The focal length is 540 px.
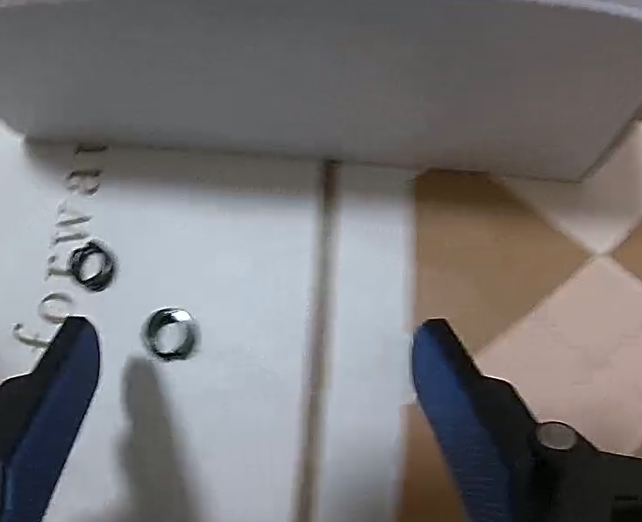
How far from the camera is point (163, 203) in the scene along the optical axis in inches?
5.82

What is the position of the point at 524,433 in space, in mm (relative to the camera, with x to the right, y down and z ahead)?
(34, 29, 82)

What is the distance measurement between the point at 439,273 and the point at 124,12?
0.097m

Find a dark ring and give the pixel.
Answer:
[95,268]

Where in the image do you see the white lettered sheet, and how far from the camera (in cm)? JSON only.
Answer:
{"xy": [224, 468], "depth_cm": 12.8}

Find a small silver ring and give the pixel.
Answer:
(172, 333)

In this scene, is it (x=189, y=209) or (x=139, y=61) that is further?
(x=189, y=209)

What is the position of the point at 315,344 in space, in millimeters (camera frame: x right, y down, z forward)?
(-1, 21, 135)

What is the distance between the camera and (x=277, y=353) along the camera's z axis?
0.135 meters

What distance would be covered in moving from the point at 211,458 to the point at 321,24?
104 millimetres

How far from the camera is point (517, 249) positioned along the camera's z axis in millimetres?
139

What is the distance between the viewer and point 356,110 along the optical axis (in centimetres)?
12.0

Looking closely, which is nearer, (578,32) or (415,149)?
(578,32)

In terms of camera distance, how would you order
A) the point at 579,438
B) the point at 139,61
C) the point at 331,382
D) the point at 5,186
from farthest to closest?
the point at 5,186, the point at 331,382, the point at 139,61, the point at 579,438

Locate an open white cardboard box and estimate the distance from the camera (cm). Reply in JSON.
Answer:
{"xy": [303, 82], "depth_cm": 11.1}

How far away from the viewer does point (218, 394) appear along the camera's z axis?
133mm

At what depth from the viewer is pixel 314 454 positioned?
0.419 feet

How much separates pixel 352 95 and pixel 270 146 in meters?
0.036

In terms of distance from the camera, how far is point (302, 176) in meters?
0.148

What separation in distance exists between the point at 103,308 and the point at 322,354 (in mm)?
61

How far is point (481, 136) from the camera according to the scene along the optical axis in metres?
0.124
